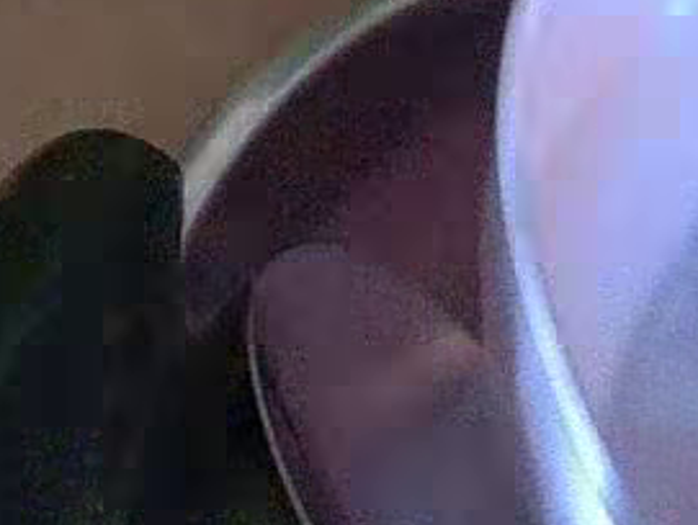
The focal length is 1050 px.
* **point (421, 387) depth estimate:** 12 centimetres.
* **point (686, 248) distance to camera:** 15 centimetres.
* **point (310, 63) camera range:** 14 centimetres.
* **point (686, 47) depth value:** 14 centimetres.
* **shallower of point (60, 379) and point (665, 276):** Point (60, 379).
